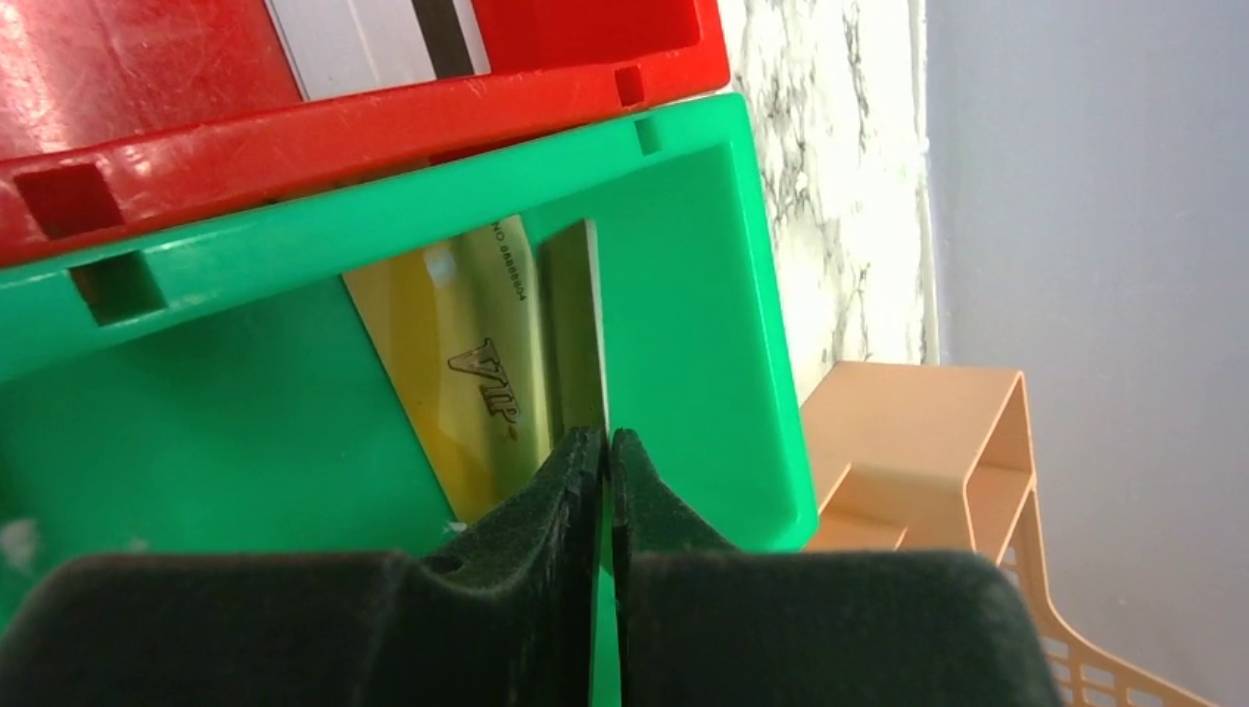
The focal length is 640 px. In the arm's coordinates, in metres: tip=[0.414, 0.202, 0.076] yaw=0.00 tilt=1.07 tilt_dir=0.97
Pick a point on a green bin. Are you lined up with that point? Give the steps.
Green bin: pixel (692, 295)
Spot straight below the gripper: (475, 414)
Error right in the picture: about 0.028 m
Error up in the picture: about 0.033 m
Picture right, in the arm's axes = (cos(yaw), sin(yaw)) = (cos(0.00), sin(0.00)) = (1.000, 0.000)
Picture up, in the arm's axes = (-sin(yaw), cos(yaw)) = (0.000, 1.000)
Move = error right * picture right + error up * picture up = 0.028 * (1.000, 0.000) + 0.033 * (0.000, 1.000) = (0.028, 0.033) m
New position = tip + move = (0.414, 0.202) + (0.028, 0.033) = (0.442, 0.235) m
Distance to move = sqrt(0.028^2 + 0.033^2) = 0.043 m
Lined up (within 0.02 m)? 0.043 >= 0.02, so no
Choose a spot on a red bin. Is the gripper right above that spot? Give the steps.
Red bin: pixel (295, 140)
Spot straight below the gripper: (475, 414)
Error right in the picture: about -0.072 m
Error up in the picture: about 0.051 m
Picture right, in the arm's axes = (cos(yaw), sin(yaw)) = (cos(0.00), sin(0.00)) = (1.000, 0.000)
Picture up, in the arm's axes = (-sin(yaw), cos(yaw)) = (0.000, 1.000)
Move = error right * picture right + error up * picture up = -0.072 * (1.000, 0.000) + 0.051 * (0.000, 1.000) = (-0.072, 0.051) m
New position = tip + move = (0.414, 0.202) + (-0.072, 0.051) = (0.342, 0.253) m
Distance to move = sqrt((-0.072)^2 + 0.051^2) = 0.088 m
Lined up (within 0.02 m)? 0.088 >= 0.02, so no
